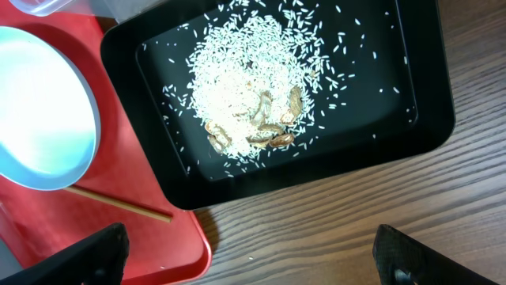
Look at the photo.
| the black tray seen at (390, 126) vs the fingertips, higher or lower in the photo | higher |
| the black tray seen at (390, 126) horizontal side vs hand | right |
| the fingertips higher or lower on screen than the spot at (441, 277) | higher |
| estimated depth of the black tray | 25 cm |
